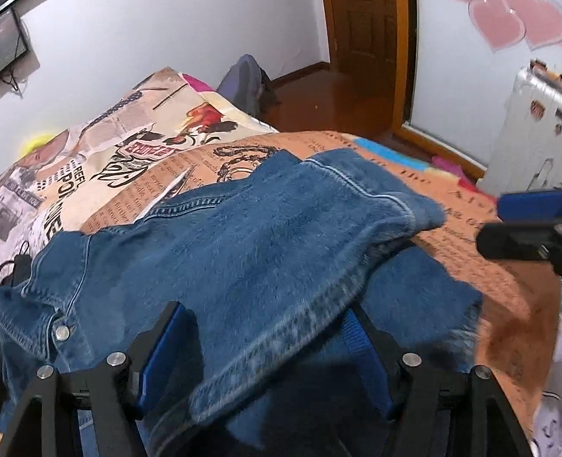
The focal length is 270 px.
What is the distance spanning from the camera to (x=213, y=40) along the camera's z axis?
1.264 metres

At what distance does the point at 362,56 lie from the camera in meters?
1.626

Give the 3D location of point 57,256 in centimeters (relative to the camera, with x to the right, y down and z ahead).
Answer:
(-24.9, 2.9, 21.7)

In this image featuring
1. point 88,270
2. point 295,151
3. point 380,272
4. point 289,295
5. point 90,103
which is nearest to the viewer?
point 289,295

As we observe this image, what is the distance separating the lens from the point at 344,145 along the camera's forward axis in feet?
1.042

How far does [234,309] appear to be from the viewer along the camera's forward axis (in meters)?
0.110

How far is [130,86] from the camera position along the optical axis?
1103 millimetres

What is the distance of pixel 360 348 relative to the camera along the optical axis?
8.9cm

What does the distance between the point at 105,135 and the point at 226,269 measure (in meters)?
0.592

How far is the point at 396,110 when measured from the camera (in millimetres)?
1107

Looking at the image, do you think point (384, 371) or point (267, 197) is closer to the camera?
point (384, 371)

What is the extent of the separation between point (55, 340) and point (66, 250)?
0.333 ft

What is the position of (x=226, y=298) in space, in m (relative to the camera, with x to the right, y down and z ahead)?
(-0.024, 0.032, 0.115)

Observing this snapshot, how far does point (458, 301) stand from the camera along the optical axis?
0.339 feet

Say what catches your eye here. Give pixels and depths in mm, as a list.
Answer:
- bed (457, 235): 188 mm
- jacket (262, 262): 123 mm

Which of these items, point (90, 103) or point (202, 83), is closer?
point (202, 83)

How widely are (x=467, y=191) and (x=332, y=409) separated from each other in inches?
9.69

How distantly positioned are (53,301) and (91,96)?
1288 millimetres
